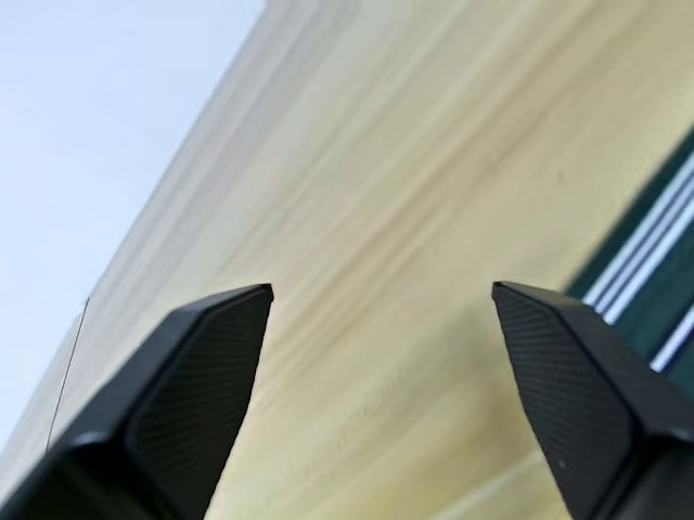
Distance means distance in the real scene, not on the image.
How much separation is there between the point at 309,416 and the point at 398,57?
0.234m

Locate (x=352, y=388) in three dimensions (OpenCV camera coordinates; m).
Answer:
(-0.001, 0.052, 0.154)

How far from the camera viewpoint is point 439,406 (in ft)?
0.412

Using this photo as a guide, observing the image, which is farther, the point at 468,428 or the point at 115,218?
the point at 115,218

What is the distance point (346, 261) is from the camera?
0.188 metres

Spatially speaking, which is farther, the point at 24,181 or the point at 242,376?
the point at 24,181

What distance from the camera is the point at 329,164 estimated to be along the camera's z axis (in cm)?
23.2

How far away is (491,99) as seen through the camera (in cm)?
16.2

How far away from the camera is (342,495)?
13.8 cm

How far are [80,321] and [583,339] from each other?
0.744 meters

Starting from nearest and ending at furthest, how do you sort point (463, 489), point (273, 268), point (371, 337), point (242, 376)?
point (242, 376) → point (463, 489) → point (371, 337) → point (273, 268)

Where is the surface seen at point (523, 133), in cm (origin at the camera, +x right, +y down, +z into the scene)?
(7.4, -6.3, 14.4)

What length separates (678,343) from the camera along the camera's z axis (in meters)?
0.093

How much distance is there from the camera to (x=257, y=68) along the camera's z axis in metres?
0.406

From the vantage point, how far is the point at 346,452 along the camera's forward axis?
0.145 m

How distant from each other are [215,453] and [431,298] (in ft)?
0.337

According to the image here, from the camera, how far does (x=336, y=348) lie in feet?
0.555

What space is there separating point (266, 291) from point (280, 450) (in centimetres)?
11.5

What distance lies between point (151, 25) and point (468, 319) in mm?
502

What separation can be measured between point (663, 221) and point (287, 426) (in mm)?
178

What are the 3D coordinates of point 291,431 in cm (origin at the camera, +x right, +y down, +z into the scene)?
(-3.3, 7.9, 16.9)

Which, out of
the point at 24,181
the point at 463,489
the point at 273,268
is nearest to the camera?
the point at 463,489

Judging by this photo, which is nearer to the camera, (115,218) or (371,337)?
(371,337)
